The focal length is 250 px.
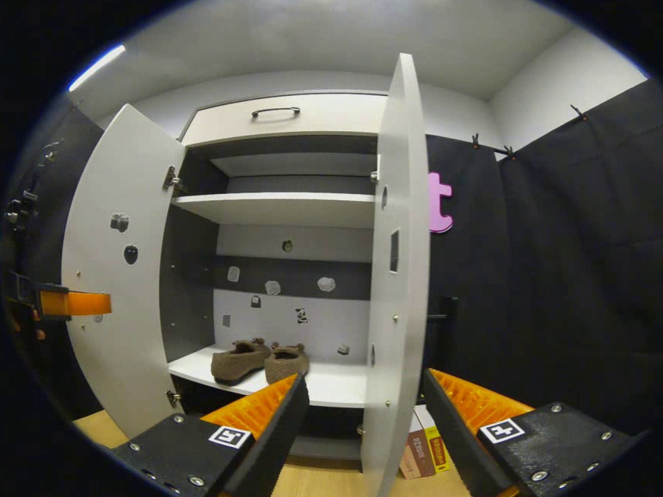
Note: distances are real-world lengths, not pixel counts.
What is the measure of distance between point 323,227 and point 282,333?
398 mm

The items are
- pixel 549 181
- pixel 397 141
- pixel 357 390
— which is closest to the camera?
pixel 397 141

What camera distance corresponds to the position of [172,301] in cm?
54.0

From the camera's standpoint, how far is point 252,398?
0.348ft

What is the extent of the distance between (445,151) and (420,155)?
0.845 m

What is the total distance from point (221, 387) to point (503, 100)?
2.546m

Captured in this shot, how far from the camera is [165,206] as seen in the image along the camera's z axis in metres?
0.505

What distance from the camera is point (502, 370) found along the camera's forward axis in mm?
617

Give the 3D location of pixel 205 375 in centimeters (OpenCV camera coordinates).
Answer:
(-32.1, 34.1, 46.4)

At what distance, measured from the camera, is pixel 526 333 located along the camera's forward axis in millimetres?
634

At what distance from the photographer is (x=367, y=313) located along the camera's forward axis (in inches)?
27.33

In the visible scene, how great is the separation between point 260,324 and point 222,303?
15.6 centimetres

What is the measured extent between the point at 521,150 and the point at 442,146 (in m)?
0.415

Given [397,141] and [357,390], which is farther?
[357,390]

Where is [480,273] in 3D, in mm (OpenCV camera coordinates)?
(501, 92, 707)

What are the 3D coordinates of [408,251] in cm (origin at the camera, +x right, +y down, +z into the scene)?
(5.5, 0.2, 16.7)

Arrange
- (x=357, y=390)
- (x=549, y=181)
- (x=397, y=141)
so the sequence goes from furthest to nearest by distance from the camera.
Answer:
(x=549, y=181) → (x=357, y=390) → (x=397, y=141)

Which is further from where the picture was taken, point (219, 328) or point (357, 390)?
point (219, 328)

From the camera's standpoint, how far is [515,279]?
684 millimetres

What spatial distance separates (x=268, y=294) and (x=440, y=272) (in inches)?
21.66

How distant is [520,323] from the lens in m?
0.647

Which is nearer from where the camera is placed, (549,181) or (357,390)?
(357,390)

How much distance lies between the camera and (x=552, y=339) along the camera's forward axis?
1.649 ft
